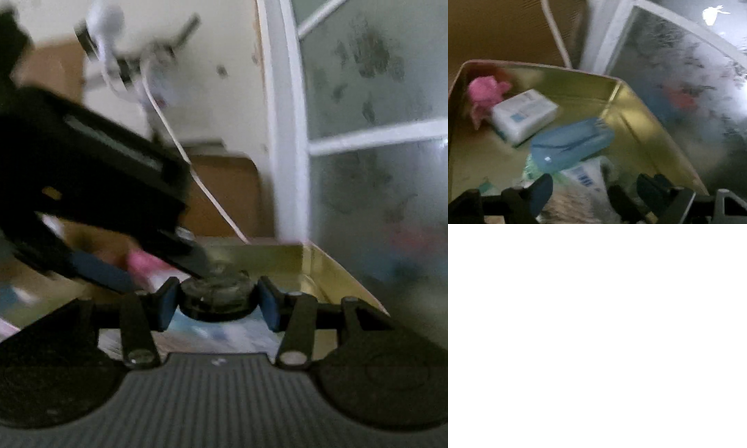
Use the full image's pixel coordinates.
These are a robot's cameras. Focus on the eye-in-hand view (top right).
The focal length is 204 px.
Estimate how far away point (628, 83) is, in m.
0.455
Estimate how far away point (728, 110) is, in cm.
30.7
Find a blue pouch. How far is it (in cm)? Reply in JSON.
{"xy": [571, 144], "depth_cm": 25.7}
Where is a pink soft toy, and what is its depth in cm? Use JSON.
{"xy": [486, 93], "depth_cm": 24.6}
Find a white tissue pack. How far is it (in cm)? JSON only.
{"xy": [524, 113], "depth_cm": 26.7}
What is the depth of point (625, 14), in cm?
40.0
